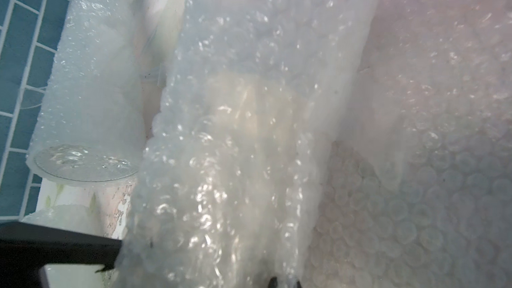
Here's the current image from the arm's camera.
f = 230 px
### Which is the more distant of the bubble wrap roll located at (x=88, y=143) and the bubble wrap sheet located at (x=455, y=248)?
bubble wrap roll

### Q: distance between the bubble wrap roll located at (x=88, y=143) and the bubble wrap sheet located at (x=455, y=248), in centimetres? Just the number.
28

